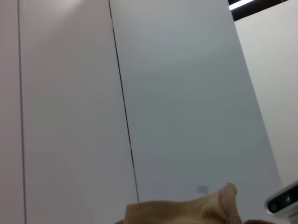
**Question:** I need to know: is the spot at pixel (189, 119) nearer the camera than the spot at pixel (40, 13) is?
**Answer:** no

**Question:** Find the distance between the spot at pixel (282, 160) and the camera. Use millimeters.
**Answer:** Maybe 2028 mm.

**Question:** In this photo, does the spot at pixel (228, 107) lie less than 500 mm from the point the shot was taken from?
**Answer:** no

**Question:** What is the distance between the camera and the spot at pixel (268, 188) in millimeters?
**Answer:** About 678 mm from the camera.

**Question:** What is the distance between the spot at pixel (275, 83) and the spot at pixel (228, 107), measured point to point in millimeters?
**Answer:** approx 1623 mm

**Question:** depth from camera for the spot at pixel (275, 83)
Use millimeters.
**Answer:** The depth is 2185 mm.

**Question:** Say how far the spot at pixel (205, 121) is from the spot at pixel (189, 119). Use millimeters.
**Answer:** Just about 47 mm.

